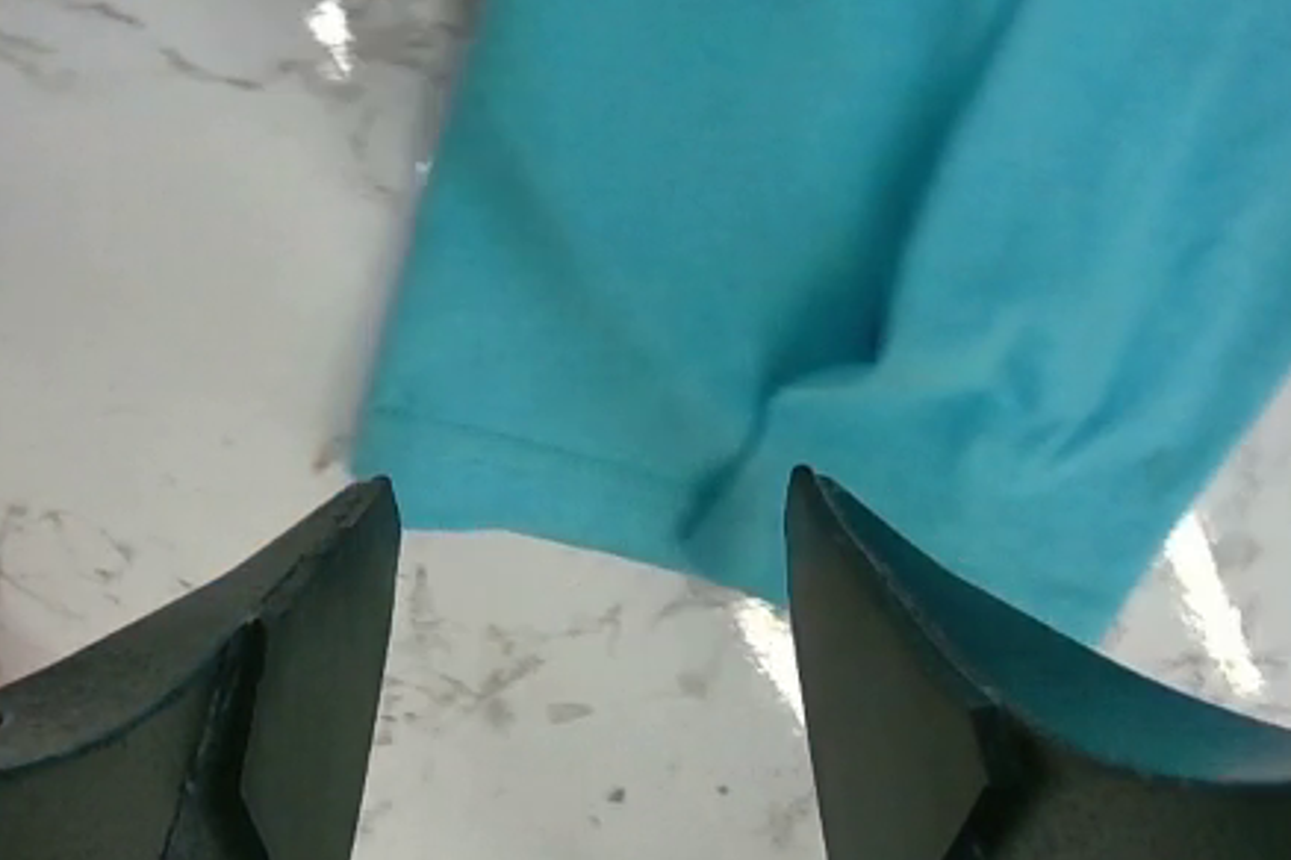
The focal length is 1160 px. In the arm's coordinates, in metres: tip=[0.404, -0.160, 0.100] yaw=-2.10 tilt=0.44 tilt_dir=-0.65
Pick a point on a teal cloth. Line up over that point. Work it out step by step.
Teal cloth: pixel (988, 27)
Spot straight below the gripper: (564, 265)
Gap right in the picture ≈ 0.078 m
Gap up in the picture ≈ 0.045 m
Picture right, in the arm's axes = (cos(yaw), sin(yaw)) = (cos(-2.10), sin(-2.10)) = (-0.505, -0.863)
Picture up, in the arm's axes = (-sin(yaw), cos(yaw)) = (0.863, -0.505)
Move = gap right × picture right + gap up × picture up = 0.078 × (-0.505, -0.863) + 0.045 × (0.863, -0.505) = (-0.001, -0.090) m
New position = tip + move = (0.404, -0.160) + (-0.001, -0.090) = (0.403, -0.250) m
Length of the move = √((-0.001)² + (-0.090)²) = 0.090 m
Lined up before moving (within 0.02 m)? 0.090 ≥ 0.02, so no
